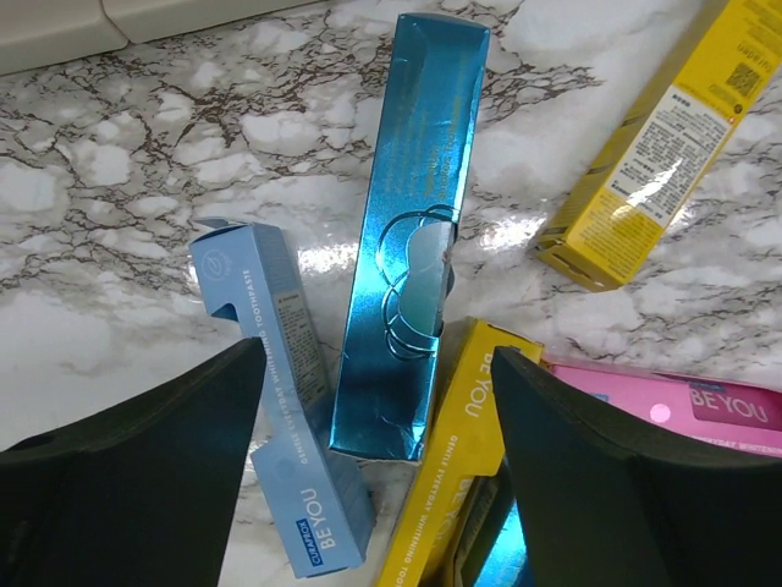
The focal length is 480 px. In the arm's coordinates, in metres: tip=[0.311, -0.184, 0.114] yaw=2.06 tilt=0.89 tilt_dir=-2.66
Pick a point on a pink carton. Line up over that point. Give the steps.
Pink carton: at (731, 415)
Going straight down, the gripper lands at: (377, 346)
Error right in the image: about 0.161 m
Error up in the image: about -0.034 m
Image right, in the arm's axes = (cos(yaw), sin(yaw)) = (cos(2.06), sin(2.06)) = (-0.470, 0.883)
Image up, in the arm's axes = (-sin(yaw), cos(yaw)) = (-0.883, -0.470)
Move = error right * image right + error up * image up = 0.161 * (-0.470, 0.883) + (-0.034) * (-0.883, -0.470) = (-0.046, 0.158) m
Goal = tip + move = (0.311, -0.184) + (-0.046, 0.158) = (0.265, -0.026) m
Distance to move = sqrt((-0.046)^2 + 0.158^2) = 0.165 m
Lined up to begin with (within 0.02 m)? 0.165 >= 0.02, so no
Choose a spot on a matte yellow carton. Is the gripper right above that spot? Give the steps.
Matte yellow carton: at (623, 204)
Going straight down, the gripper lands at: (377, 346)
Error right in the image: about 0.110 m
Error up in the image: about 0.062 m
Image right, in the arm's axes = (cos(yaw), sin(yaw)) = (cos(2.06), sin(2.06)) = (-0.470, 0.883)
Image up, in the arm's axes = (-sin(yaw), cos(yaw)) = (-0.883, -0.470)
Move = error right * image right + error up * image up = 0.110 * (-0.470, 0.883) + 0.062 * (-0.883, -0.470) = (-0.106, 0.068) m
Goal = tip + move = (0.311, -0.184) + (-0.106, 0.068) = (0.205, -0.116) m
Distance to move = sqrt((-0.106)^2 + 0.068^2) = 0.126 m
Lined up (within 0.02 m)? 0.126 >= 0.02, so no
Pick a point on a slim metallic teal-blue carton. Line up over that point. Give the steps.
Slim metallic teal-blue carton: at (438, 60)
Going straight down, the gripper lands at: (377, 346)
Error right in the image: about 0.025 m
Error up in the image: about 0.118 m
Image right, in the arm's axes = (cos(yaw), sin(yaw)) = (cos(2.06), sin(2.06)) = (-0.470, 0.883)
Image up, in the arm's axes = (-sin(yaw), cos(yaw)) = (-0.883, -0.470)
Move = error right * image right + error up * image up = 0.025 * (-0.470, 0.883) + 0.118 * (-0.883, -0.470) = (-0.116, -0.033) m
Goal = tip + move = (0.311, -0.184) + (-0.116, -0.033) = (0.195, -0.217) m
Distance to move = sqrt((-0.116)^2 + (-0.033)^2) = 0.121 m
Lined up to begin with (within 0.02 m)? 0.121 >= 0.02, so no
